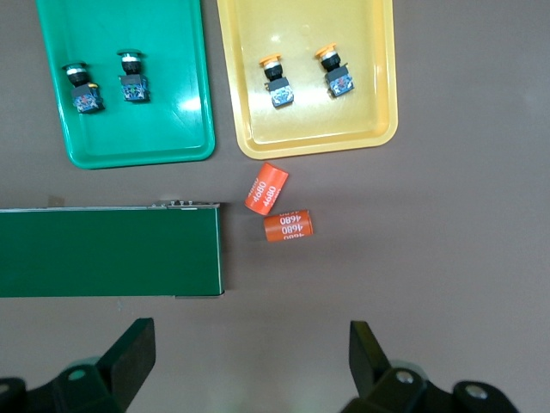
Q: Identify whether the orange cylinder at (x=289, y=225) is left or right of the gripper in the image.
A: Relative to my fingers, the orange cylinder at (x=289, y=225) is on my right.
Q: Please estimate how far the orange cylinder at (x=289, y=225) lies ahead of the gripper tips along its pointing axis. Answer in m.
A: Measured along the approach axis, the fingertips are short of the orange cylinder at (x=289, y=225) by 0.403 m.
